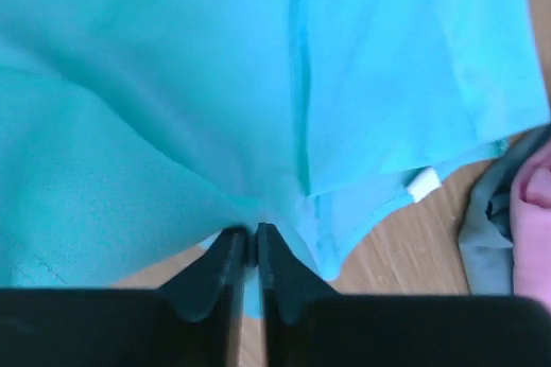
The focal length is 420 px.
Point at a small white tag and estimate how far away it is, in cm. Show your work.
Position in the image: (425, 182)
Endpoints: (410, 194), (437, 174)
Size in the image = sqrt((437 - 410)^2 + (194 - 174)^2) = 34 px
Real size ≈ 2.4 cm
Depth = focal length * real size / size in the image = 420 * 2.4 / 34 = 29.6 cm
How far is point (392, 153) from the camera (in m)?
0.28
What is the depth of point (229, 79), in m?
0.22
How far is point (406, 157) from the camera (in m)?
0.28
